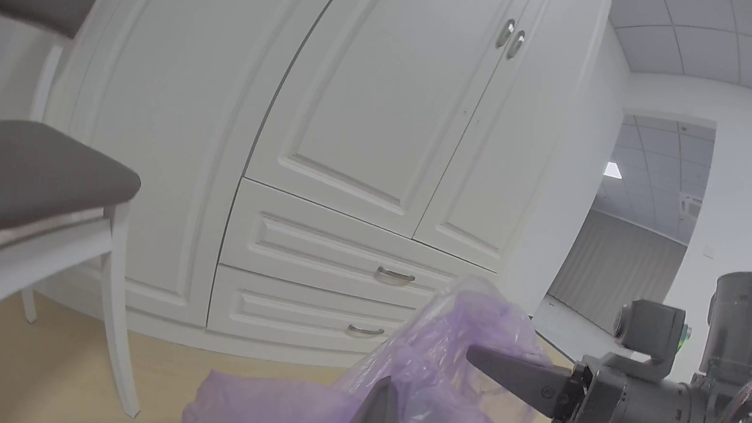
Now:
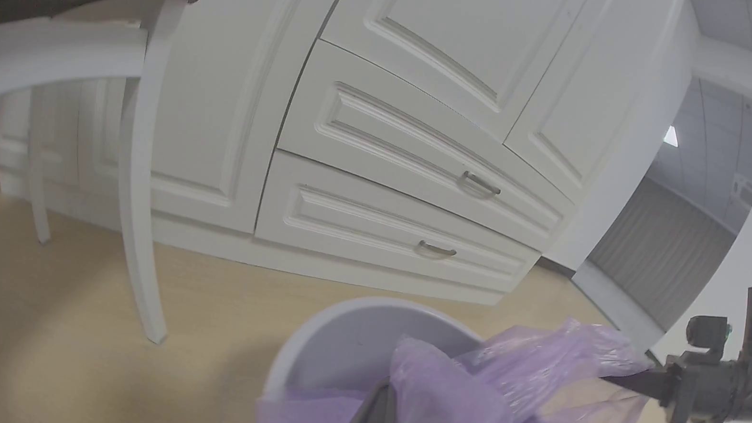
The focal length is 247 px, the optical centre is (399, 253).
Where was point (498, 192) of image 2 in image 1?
[413, 279]
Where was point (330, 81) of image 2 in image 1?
[256, 211]
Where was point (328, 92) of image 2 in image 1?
[255, 219]
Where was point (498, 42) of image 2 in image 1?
[396, 156]
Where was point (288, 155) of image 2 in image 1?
[228, 268]
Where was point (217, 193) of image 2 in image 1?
[175, 295]
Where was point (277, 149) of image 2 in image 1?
[219, 264]
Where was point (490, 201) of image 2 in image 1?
[408, 286]
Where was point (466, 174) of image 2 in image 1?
[380, 269]
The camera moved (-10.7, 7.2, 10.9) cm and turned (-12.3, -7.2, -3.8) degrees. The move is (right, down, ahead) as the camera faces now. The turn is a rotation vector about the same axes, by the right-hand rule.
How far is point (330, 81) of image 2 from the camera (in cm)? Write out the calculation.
Match in image 1: (256, 211)
Lens distortion: too large to triangulate
Depth by eye ≈ 32.7 cm
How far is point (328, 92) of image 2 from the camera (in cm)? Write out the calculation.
Match in image 1: (255, 219)
Lens distortion: too large to triangulate
Depth by eye ≈ 33.6 cm
